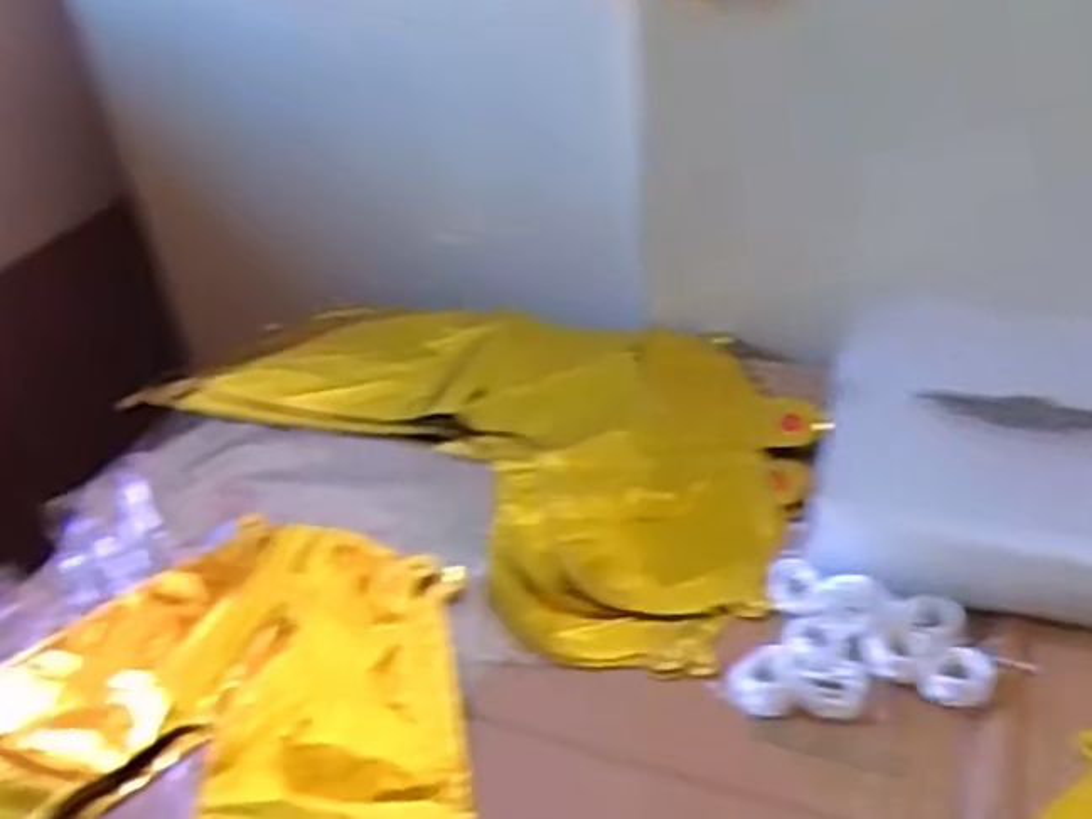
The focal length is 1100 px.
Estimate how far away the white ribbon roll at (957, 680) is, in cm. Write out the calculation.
Endpoints: (916, 678), (997, 678)
Physical size ≈ 3.5 cm
Apparent size = 997 − 916 = 81 px
Distance = focal length × physical size / apparent size = 1100 × 3.5 / 81 = 47.5 cm
